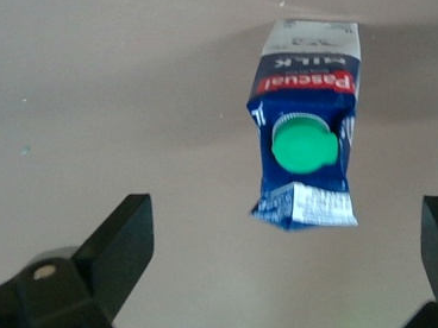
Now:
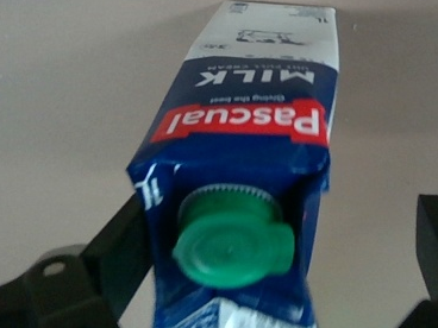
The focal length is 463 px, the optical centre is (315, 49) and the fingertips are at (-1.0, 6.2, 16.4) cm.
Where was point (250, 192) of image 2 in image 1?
[312, 117]
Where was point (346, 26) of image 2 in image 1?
[366, 36]
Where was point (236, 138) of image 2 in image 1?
[303, 90]
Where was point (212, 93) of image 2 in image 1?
[285, 70]
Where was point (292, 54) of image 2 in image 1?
[330, 50]
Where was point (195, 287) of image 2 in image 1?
[281, 174]
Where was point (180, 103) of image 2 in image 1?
[267, 75]
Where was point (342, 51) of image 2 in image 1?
[362, 52]
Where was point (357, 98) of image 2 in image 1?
[373, 91]
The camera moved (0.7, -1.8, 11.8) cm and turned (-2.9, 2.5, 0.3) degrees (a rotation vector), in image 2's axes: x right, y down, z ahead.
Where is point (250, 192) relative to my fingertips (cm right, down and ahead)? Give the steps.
In image 1: (312, 117)
Lens distortion: small
Without the rotation = (312, 117) rotated by (2.9, -2.5, -0.3) degrees = (292, 93)
Disparity in y = 93 - 192 = -99 px
Pixels from centre = 93 - 49 = 44 px
Depth = (focal length * move down - pixels from centre * move ahead) / disparity = (463 * (-1.8) - 44 * 11.8) / (-99) = (-833.4 - 519.2) / (-99) = -1352.6 / (-99) = 13.7 cm
Right of the camera = (x - centre x) * depth / focal length = (250 - 315) * 13.7 / 463 = -1.9 cm
Down from the camera = (y - centre y) * depth / focal length = (192 - 49) * 13.7 / 463 = 4.2 cm
Offset = (right, down, depth) - fingertips = (-1.9, 4.2, 13.7) - (-1.0, 6.2, 16.4) = (-0.9, -2.0, -2.7) cm
Would closing now pinch that exact spot? no
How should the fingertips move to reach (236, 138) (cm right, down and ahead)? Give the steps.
In image 1: (303, 90)
Lens distortion: small
Without the rotation = (303, 90) rotated by (2.9, -2.5, -0.3) degrees = (283, 67)
Disparity in y = 67 - 138 = -71 px
Pixels from centre = 67 - 49 = 18 px
Depth = (focal length * move down - pixels from centre * move ahead) / disparity = (463 * (-1.8) - 18 * 11.8) / (-71) = (-833.4 - 212.4) / (-71) = -1045.8 / (-71) = 14.7 cm
Right of the camera = (x - centre x) * depth / focal length = (236 - 315) * 14.7 / 463 = -2.5 cm
Down from the camera = (y - centre y) * depth / focal length = (138 - 49) * 14.7 / 463 = 2.8 cm
Offset = (right, down, depth) - fingertips = (-2.5, 2.8, 14.7) - (-1.0, 6.2, 16.4) = (-1.5, -3.4, -1.7) cm
Would closing now pinch that exact spot? no
